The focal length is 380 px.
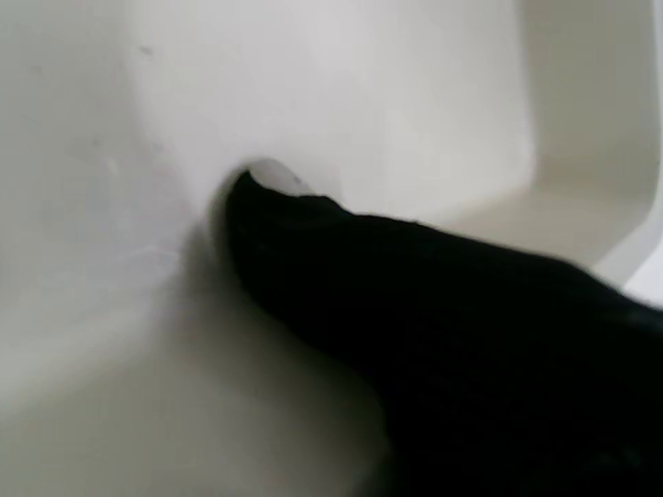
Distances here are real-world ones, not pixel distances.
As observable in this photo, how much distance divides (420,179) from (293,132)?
6.5 centimetres

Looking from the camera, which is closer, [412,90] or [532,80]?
[412,90]

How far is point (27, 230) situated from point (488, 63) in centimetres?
19.5

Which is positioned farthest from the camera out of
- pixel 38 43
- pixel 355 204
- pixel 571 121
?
pixel 571 121

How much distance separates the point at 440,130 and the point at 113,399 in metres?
0.157

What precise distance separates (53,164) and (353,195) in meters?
0.095

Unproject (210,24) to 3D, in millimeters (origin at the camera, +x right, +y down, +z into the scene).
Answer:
(-37, -69, 118)

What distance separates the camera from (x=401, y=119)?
156 millimetres

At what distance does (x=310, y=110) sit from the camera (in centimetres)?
13.4

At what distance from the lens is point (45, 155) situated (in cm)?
9.7

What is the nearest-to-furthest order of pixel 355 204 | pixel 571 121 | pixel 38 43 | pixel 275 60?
pixel 38 43 < pixel 275 60 < pixel 355 204 < pixel 571 121

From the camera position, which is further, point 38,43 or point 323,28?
point 323,28

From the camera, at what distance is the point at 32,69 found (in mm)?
94

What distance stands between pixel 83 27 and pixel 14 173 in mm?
41

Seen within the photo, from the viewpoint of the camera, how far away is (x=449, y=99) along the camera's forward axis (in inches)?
6.68

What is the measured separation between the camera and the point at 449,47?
167 mm

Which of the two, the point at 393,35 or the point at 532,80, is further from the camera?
the point at 532,80

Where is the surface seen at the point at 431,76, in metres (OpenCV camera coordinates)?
(0.044, -0.075, 0.162)

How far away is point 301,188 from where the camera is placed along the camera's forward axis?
134 millimetres

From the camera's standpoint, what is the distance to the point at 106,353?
0.107 m

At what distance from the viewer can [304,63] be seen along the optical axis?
130 mm

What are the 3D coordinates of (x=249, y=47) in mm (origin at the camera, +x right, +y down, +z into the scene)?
(-26, -64, 120)

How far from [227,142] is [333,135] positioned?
0.040m
